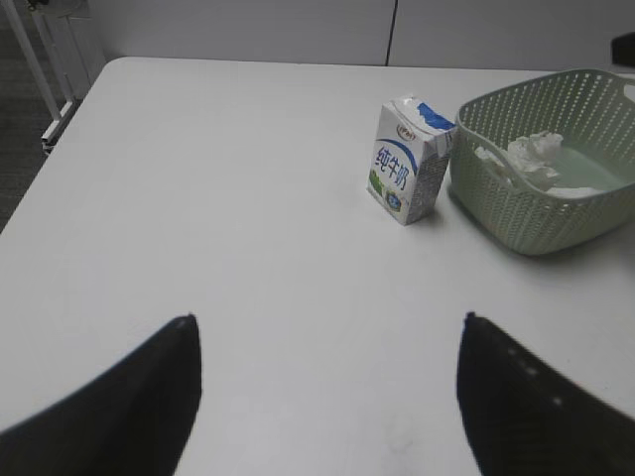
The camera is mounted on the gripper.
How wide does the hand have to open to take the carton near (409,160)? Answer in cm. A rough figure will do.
Maybe 7 cm.
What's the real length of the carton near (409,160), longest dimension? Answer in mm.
Somewhere around 115 mm.
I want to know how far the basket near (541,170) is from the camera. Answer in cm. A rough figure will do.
Somewhere near 46 cm.
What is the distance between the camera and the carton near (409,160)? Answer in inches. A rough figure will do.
16 in, roughly.
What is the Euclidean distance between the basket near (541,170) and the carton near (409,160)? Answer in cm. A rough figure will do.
I'd say 14 cm.
